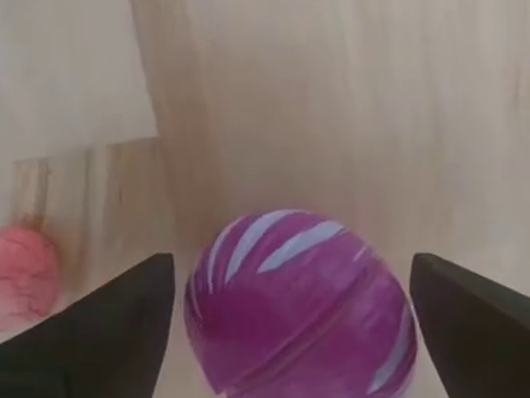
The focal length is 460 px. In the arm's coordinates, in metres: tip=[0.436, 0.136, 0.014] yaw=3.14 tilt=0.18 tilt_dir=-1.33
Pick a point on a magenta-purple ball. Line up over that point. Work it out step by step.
Magenta-purple ball: pixel (294, 321)
Spot straight below the gripper: (301, 267)
Error right in the picture ≈ -0.002 m
Error up in the picture ≈ -0.007 m
Picture right, in the arm's axes = (cos(yaw), sin(yaw)) = (cos(3.14), sin(3.14)) = (-1.000, 0.002)
Picture up, in the arm's axes = (-sin(yaw), cos(yaw)) = (-0.002, -1.000)
Move = error right · picture right + error up · picture up = -0.002 · (-1.000, 0.002) + (-0.007) · (-0.002, -1.000) = (0.002, 0.007) m
Goal = tip + move = (0.436, 0.136) + (0.002, 0.007) = (0.438, 0.143) m
Distance to move = √(0.002² + 0.007²) = 0.007 m
Lined up to begin with (within 0.02 m)? 0.007 < 0.02, so yes
